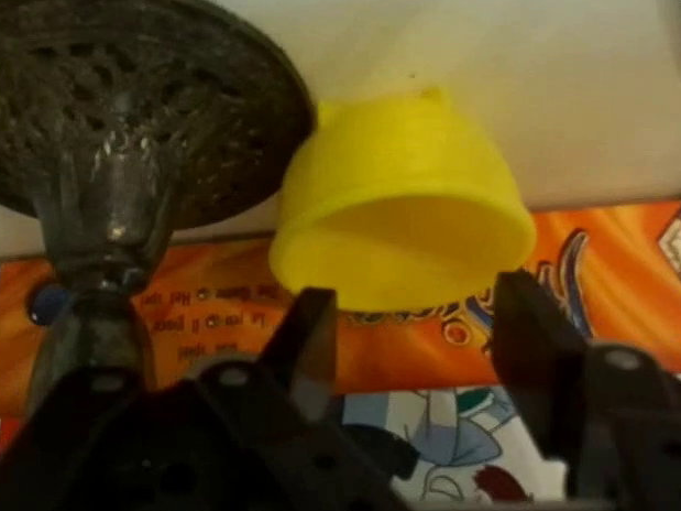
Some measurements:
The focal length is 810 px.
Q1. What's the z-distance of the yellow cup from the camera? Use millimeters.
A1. roughly 186 mm

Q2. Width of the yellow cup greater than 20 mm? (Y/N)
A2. Y

